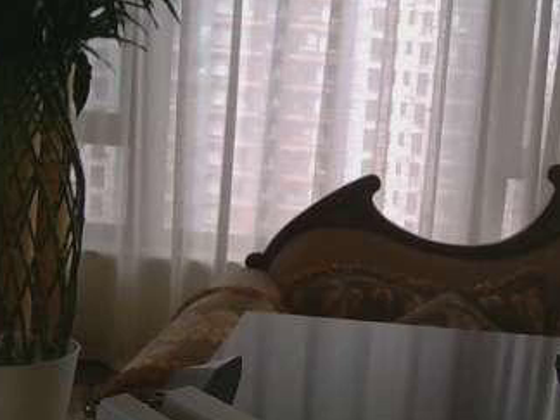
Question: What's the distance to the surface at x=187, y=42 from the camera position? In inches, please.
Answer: around 100.4 inches

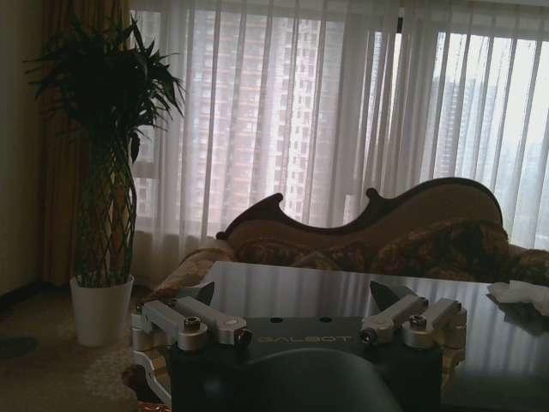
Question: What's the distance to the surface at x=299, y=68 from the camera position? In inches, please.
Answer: around 96.8 inches

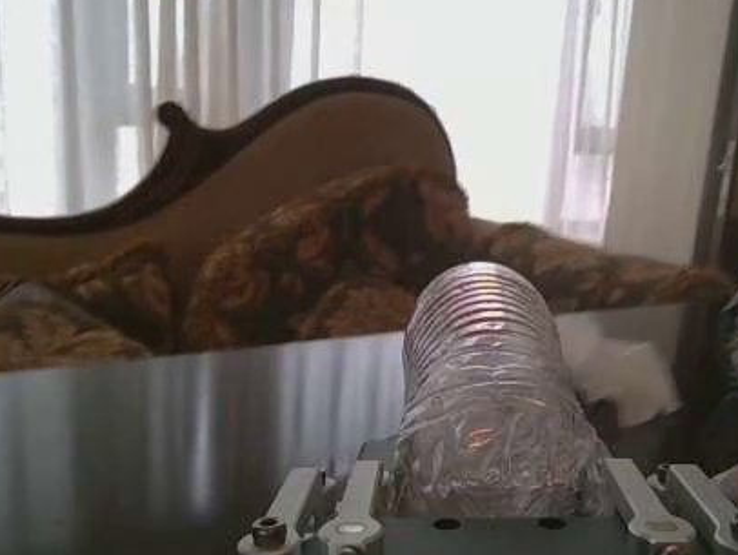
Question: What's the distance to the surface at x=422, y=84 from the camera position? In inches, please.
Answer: around 103.9 inches

